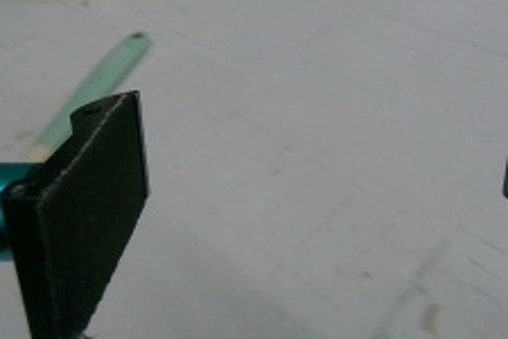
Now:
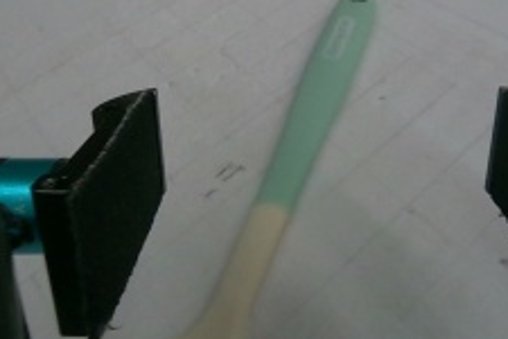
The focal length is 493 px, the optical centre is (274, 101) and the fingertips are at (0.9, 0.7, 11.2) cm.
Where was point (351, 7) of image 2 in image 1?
[129, 41]
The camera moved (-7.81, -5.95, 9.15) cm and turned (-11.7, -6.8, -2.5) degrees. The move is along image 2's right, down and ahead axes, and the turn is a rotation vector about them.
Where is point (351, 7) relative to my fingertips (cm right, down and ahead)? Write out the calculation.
Same point in image 1: (129, 41)
Lens distortion: small
With the camera's turn undone = (129, 41) rotated by (11.7, 6.8, 2.5) degrees = (191, -67)
Parallax in x = 191 - 351 = -160 px
Pixels from centre = 191 - 274 = -83 px
Depth = (focal length × move right - pixels from centre × move ahead) / parallax = (493 × (-7.81) - (-83) × 9.15) / (-160) = (-3850.33 - (-759.45)) / (-160) = -3090.88 / (-160) = 19.3 cm
Right of the camera = (x - centre x) × depth / focal length = (351 - 274) × 19.3 / 493 = 3.0 cm
Down from the camera = (y - centre y) × depth / focal length = (7 - 101) × 19.3 / 493 = -3.7 cm
Offset = (right, down, depth) - fingertips = (3.0, -3.7, 19.3) - (0.9, 0.7, 11.2) = (2.1, -4.4, 8.1) cm
Between the fingers? no
